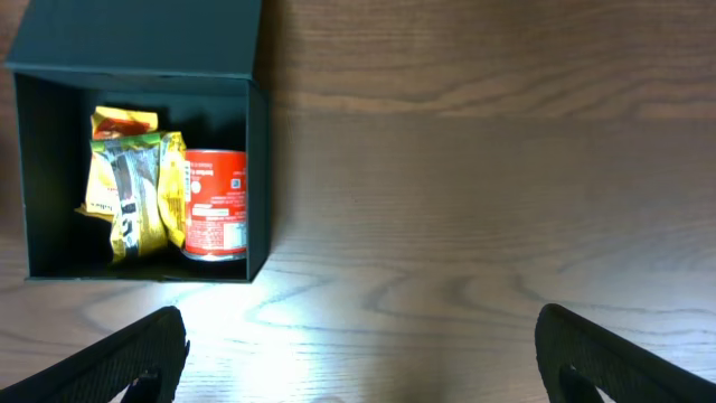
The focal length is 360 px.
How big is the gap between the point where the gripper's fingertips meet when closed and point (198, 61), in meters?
0.286

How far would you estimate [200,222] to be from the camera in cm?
33.1

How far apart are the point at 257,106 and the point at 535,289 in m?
0.371

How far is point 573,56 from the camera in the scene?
395 mm

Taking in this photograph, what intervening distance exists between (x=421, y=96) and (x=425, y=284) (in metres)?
0.212

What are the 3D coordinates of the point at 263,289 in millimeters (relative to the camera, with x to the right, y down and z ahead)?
(-104, 101, 412)

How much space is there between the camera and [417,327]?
0.426 m

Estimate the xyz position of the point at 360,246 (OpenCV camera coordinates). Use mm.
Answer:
(7, 53, 411)

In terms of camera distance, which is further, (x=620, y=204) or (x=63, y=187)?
(x=620, y=204)

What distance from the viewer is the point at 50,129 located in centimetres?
34.1

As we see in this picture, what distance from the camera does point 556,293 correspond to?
1.406 feet

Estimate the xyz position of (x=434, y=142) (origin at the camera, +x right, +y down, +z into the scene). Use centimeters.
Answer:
(8.8, -6.3, 40.0)

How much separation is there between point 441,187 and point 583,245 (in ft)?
0.606

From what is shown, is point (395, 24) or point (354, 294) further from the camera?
point (354, 294)

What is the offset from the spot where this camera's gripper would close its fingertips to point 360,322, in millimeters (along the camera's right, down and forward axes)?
(7, 108, 327)

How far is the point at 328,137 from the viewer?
39.4cm

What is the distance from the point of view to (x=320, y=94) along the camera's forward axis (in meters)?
0.388

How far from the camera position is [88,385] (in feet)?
0.206

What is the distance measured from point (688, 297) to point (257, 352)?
0.521 metres

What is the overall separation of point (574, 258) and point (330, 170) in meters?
0.303

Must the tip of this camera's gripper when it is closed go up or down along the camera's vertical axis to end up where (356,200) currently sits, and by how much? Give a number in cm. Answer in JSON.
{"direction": "up", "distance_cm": 3.4}

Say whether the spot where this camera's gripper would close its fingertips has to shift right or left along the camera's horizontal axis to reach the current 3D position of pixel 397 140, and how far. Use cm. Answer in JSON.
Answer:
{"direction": "right", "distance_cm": 4.7}

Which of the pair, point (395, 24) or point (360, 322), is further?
point (360, 322)

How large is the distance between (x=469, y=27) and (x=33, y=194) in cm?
45.4

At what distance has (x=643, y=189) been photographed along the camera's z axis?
41.7 centimetres
